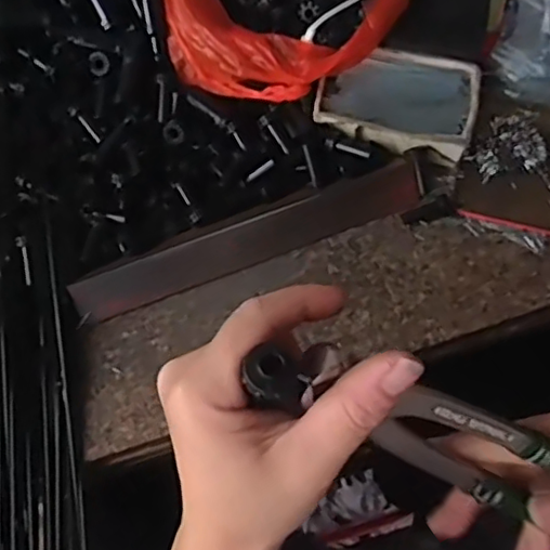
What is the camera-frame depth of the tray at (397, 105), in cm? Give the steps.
Edge pixels: (317, 87), (477, 114)
Physical size across the view ≈ 13.6 cm
Size in pixels = √((477 - 317)² + (114 - 87)²) = 162 px
Focal length ≈ 650 px
Distance = focal length × physical size / size in pixels = 650 × 13.6 / 162 = 54.6 cm
